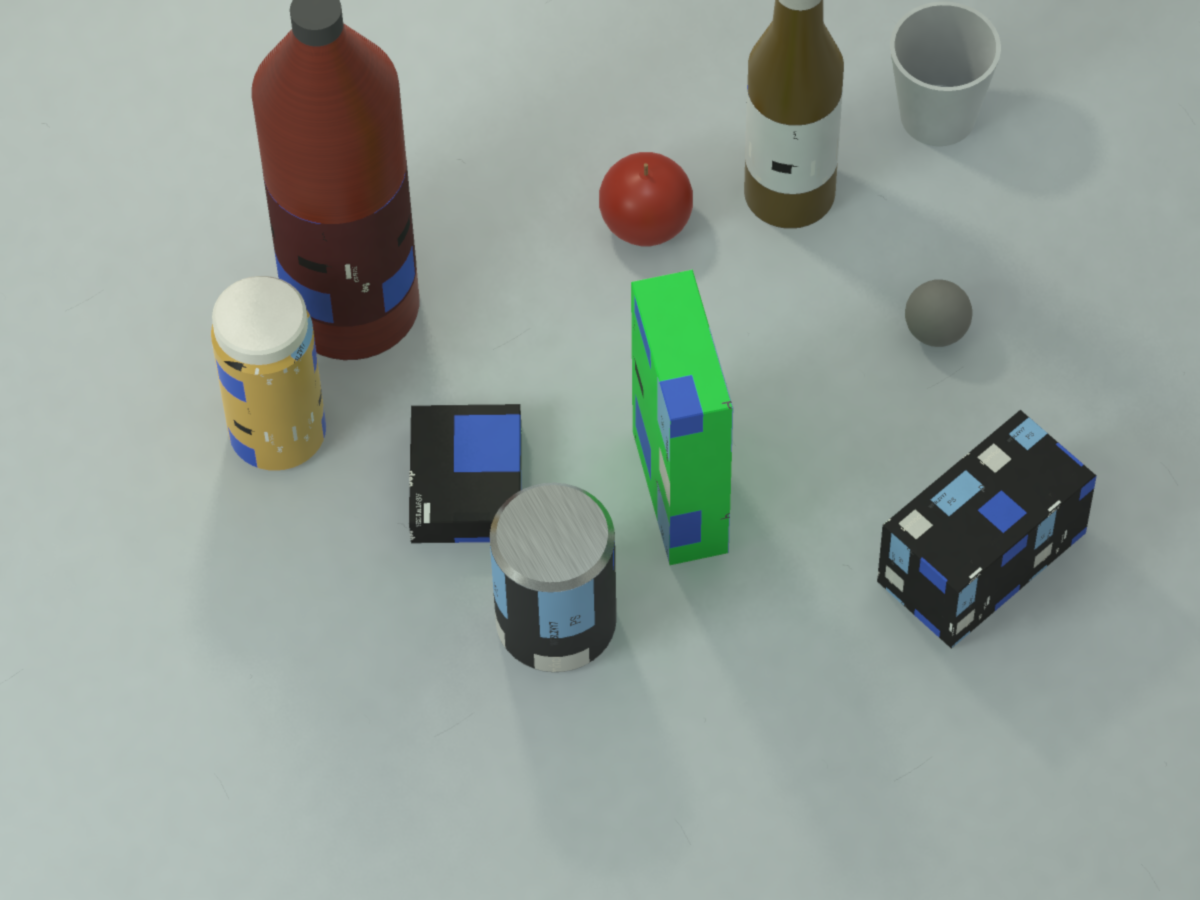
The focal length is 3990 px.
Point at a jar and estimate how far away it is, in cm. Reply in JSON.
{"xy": [268, 373], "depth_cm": 239.7}
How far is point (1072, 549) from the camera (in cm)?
246.5
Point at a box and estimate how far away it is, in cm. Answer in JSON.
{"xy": [681, 416], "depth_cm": 231.5}
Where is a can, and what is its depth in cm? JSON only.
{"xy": [554, 576], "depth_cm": 233.4}
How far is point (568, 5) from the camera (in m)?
2.685
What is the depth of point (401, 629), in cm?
244.2
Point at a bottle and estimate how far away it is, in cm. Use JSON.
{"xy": [338, 181], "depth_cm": 237.2}
